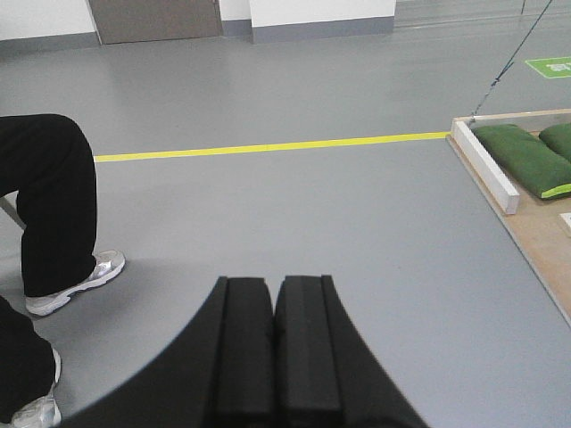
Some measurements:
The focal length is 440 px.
point (366, 31) or point (420, 374) in front: point (420, 374)
how much farther point (192, 187) is than point (39, 144): 0.66 m
point (553, 37) or point (46, 161) farther away: point (553, 37)
depth to point (154, 31): 3.33 m
range point (192, 187) to point (154, 31): 2.08 m
